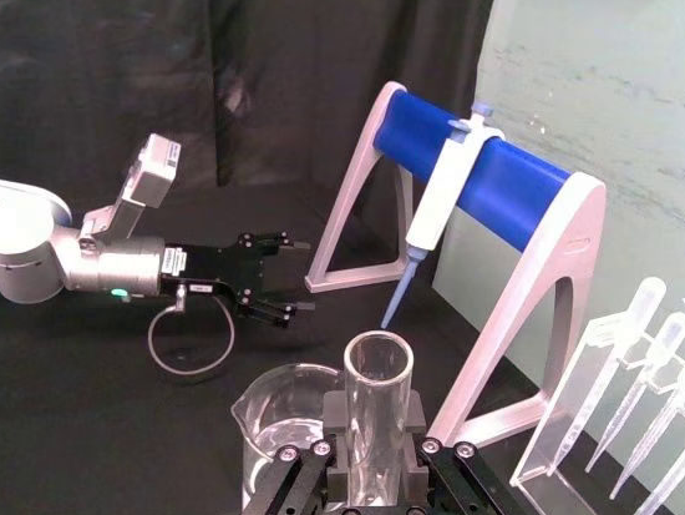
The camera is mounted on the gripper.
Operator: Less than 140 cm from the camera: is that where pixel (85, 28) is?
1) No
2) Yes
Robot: 2)
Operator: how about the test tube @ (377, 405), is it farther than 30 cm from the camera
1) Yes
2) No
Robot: 2)
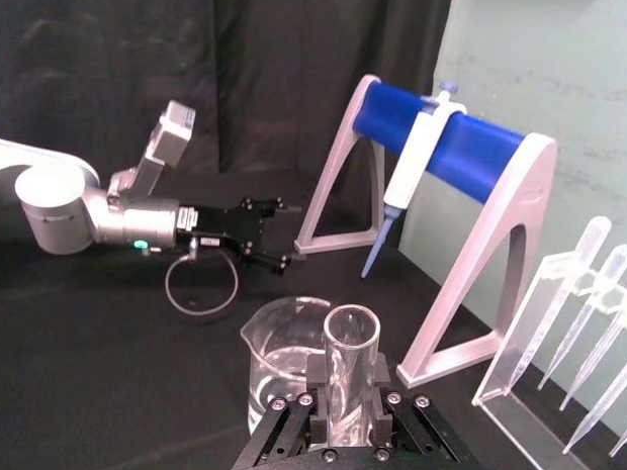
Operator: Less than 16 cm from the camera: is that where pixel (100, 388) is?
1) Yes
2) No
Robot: 2)
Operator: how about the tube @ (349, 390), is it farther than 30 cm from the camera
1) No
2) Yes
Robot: 1)
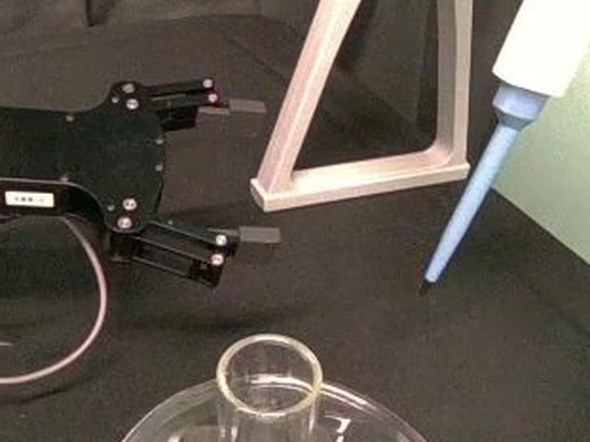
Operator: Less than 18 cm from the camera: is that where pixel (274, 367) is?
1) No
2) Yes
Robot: 2)
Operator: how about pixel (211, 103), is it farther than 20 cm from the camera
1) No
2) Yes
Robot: 2)
